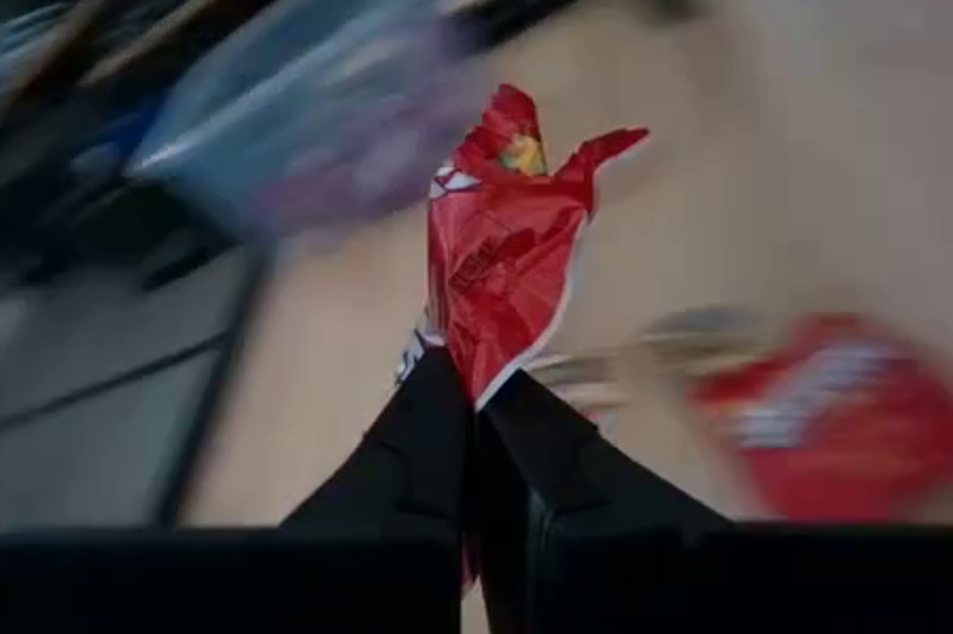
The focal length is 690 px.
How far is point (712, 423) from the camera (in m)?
0.284
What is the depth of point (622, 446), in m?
0.302
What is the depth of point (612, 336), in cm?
34.5
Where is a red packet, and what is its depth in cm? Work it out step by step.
Position in the image: (843, 420)
Edges: (751, 477), (937, 367)
Size in pixels = sqrt((937 - 751)^2 + (477 - 367)^2) = 216 px
Real size ≈ 7.6 cm
Depth = focal length * real size / size in pixels = 690 * 7.6 / 216 = 24.3 cm
